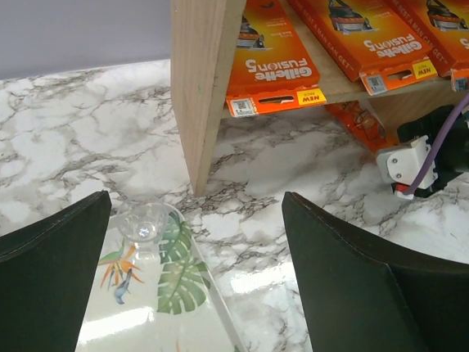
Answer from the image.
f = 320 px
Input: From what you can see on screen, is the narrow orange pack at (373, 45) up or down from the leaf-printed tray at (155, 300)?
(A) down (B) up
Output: B
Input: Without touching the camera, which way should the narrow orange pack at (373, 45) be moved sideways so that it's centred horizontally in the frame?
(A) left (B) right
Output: A
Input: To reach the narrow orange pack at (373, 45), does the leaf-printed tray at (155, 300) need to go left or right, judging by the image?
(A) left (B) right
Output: B
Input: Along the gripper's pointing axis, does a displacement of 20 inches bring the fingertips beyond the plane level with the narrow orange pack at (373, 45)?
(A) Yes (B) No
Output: A
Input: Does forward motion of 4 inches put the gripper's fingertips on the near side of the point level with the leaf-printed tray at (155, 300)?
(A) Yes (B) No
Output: B
